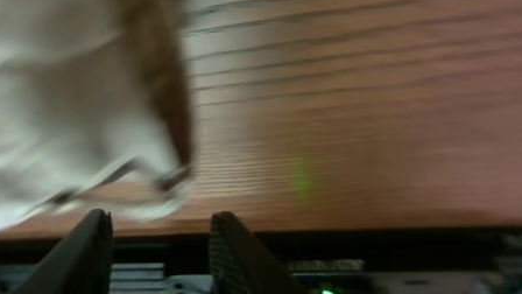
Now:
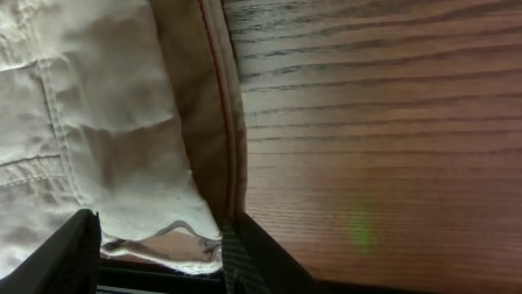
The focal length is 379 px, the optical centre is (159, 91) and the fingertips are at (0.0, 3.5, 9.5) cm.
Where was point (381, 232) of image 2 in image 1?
[317, 176]
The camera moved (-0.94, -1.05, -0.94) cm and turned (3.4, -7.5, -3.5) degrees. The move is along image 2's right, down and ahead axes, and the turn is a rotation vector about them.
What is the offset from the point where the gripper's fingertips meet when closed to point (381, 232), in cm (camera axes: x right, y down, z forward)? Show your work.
Same point in image 1: (317, 176)
Lens distortion: small, but the point shifts too little to triangulate reliably
Depth by eye ≈ 20.0 cm
Right of the camera ≈ 11.9 cm
Down from the camera ≈ 7.5 cm
Offset = (right, down, depth) - fingertips = (11.9, 7.5, 20.0) - (0.0, 3.5, 9.5) = (11.9, 4.0, 10.5) cm
Would closing now pinch that exact spot? no
